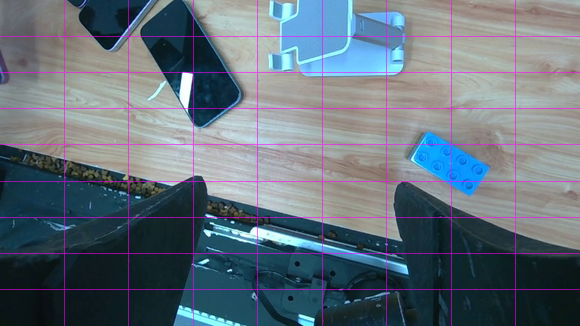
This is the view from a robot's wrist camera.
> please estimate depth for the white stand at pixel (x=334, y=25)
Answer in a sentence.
The distance from the camera to the white stand at pixel (x=334, y=25) comes out to 26.0 cm.
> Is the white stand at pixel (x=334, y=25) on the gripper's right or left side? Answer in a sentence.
The white stand at pixel (x=334, y=25) is positioned to the gripper's right.
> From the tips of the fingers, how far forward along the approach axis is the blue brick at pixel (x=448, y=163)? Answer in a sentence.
The forward offset of the blue brick at pixel (x=448, y=163) from the gripper's fingertips along the gripper's pointing direction is 9.4 cm.
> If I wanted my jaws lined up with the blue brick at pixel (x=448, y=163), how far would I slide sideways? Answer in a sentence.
The lateral offset of the blue brick at pixel (x=448, y=163) from the gripper fingertips is 13.3 cm to the right.
